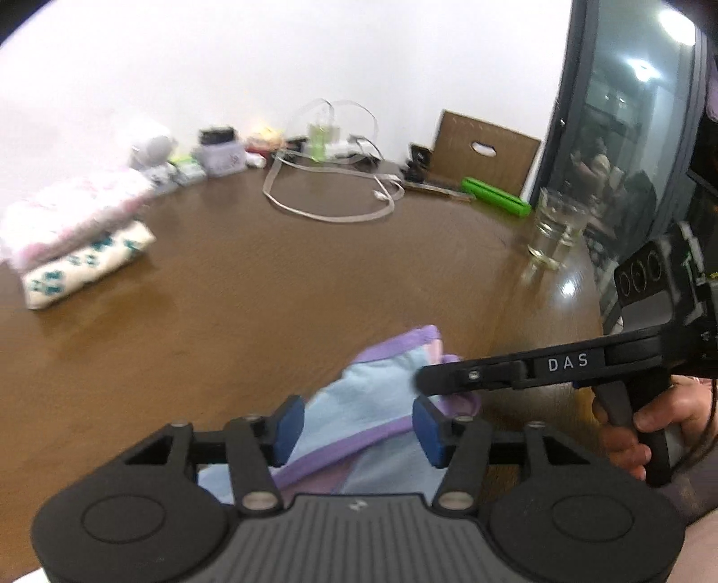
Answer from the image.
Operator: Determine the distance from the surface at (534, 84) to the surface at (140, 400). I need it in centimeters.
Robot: Approximately 167.9 centimeters.
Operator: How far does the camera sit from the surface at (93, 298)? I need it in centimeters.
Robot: Approximately 26.6 centimeters.
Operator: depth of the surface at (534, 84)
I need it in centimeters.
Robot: Approximately 103.6 centimeters.
